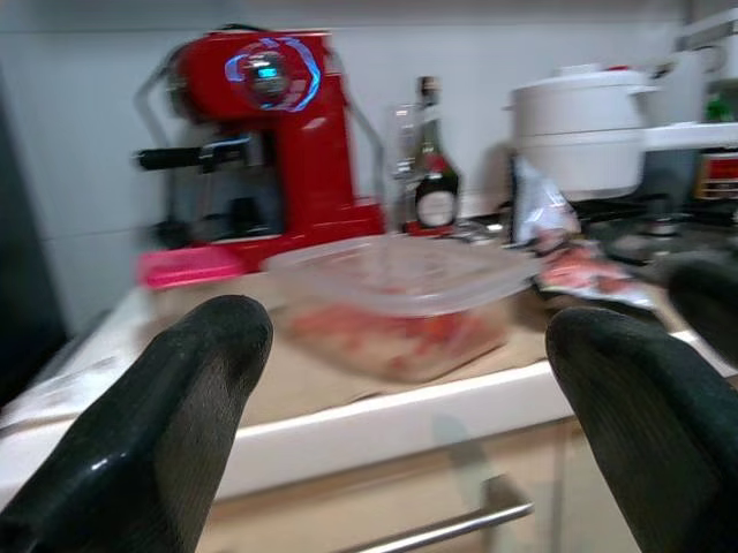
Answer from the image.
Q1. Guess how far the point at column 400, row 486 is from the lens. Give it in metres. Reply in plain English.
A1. Looks like 0.302 metres.

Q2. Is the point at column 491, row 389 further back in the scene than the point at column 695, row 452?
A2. Yes.

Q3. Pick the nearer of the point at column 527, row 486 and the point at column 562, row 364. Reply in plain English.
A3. The point at column 562, row 364 is in front.

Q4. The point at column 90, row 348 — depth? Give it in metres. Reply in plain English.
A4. Somewhere near 0.337 metres.

